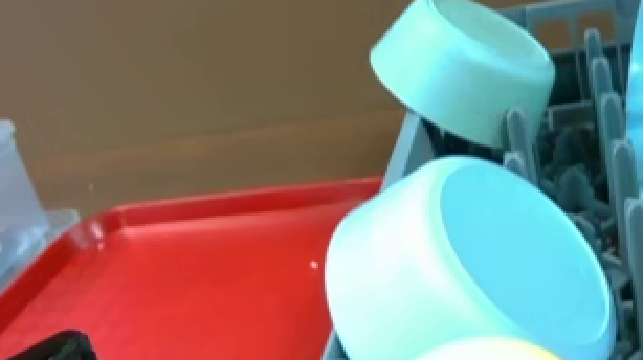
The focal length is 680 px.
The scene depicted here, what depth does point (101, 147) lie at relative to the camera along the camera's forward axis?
788 mm

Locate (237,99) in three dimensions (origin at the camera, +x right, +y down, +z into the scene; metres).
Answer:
(-0.083, -0.083, 0.710)

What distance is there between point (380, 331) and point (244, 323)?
0.704 ft

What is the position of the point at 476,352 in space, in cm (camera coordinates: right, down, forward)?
(4.1, 4.6, 18.1)

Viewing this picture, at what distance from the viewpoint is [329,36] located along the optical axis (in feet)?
2.12

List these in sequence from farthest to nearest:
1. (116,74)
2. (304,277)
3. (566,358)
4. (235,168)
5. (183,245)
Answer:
(116,74) > (235,168) > (183,245) > (304,277) > (566,358)

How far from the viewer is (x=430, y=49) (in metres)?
0.38

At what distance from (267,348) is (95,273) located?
194 mm

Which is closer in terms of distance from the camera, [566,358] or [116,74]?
[566,358]

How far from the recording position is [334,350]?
9.47 inches

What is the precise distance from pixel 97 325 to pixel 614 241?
0.34m

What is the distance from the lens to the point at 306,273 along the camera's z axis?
1.504 ft

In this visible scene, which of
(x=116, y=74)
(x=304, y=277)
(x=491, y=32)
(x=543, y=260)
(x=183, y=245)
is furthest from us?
(x=116, y=74)

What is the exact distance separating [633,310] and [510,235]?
0.371 feet

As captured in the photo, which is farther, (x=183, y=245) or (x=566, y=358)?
(x=183, y=245)

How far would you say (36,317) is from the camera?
0.52 m

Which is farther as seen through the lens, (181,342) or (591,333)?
(181,342)

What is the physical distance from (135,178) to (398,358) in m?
0.50

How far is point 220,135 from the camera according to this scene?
2.371 feet

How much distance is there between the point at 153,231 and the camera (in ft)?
1.87

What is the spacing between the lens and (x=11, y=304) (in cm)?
52.4

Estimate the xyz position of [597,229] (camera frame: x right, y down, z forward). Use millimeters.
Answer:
(159, 29, 376)

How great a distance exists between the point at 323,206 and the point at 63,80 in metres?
0.38
